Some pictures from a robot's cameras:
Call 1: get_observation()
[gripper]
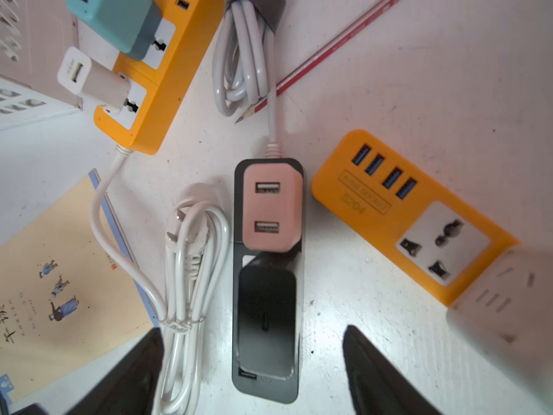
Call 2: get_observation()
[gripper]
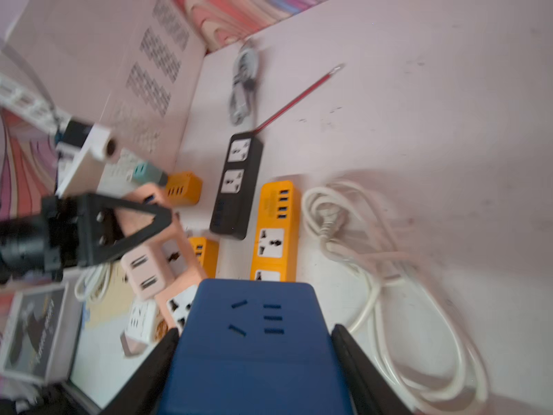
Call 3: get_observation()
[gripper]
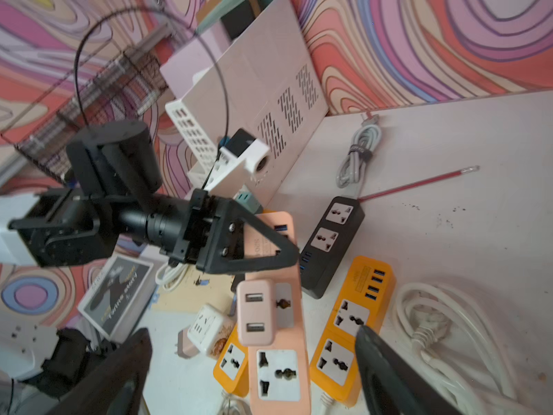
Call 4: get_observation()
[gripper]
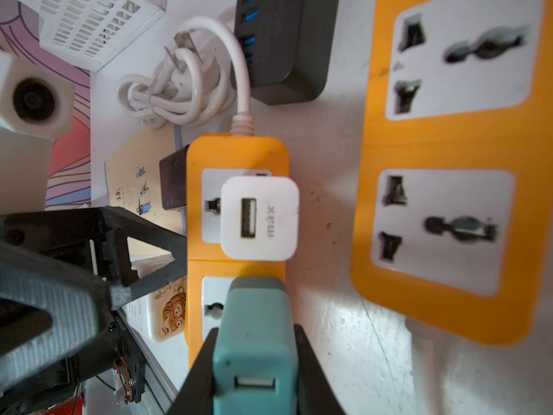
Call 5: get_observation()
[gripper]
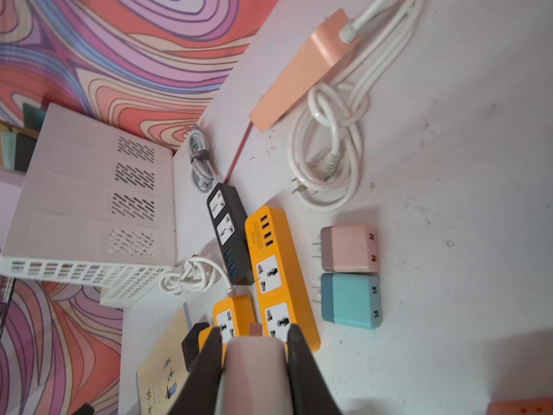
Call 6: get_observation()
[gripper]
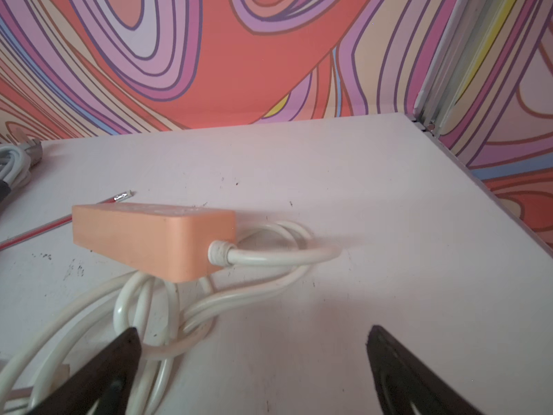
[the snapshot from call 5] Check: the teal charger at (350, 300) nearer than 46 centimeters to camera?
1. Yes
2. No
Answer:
1
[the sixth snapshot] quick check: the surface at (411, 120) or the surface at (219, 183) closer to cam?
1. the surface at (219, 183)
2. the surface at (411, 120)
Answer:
1
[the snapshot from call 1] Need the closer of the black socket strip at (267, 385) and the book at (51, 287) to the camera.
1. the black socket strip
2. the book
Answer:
1
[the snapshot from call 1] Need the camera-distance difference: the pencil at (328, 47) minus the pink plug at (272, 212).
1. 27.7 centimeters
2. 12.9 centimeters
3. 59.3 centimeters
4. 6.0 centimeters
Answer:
4
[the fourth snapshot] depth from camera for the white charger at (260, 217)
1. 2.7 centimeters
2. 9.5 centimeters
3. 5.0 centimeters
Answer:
2
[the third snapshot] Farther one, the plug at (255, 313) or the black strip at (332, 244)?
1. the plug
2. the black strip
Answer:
2
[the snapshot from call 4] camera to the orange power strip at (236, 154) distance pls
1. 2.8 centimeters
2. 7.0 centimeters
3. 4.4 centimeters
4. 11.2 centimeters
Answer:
4
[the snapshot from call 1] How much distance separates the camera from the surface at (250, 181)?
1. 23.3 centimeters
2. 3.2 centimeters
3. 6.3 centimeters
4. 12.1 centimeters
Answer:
4
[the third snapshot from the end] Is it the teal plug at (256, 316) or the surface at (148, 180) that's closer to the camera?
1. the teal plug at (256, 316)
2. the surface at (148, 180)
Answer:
1
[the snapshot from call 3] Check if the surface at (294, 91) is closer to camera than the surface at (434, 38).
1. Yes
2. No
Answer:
2
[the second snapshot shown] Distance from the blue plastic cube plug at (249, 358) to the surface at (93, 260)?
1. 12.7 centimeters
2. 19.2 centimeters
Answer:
2
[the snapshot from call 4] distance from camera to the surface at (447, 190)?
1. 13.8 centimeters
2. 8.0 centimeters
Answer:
2
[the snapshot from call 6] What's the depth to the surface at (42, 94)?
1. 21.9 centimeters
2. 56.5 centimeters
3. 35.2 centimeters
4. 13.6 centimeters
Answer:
3
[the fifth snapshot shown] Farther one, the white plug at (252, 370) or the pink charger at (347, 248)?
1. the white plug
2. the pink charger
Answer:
2
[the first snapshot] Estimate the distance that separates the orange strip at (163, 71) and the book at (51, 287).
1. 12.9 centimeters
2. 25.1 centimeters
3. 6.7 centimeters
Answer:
2
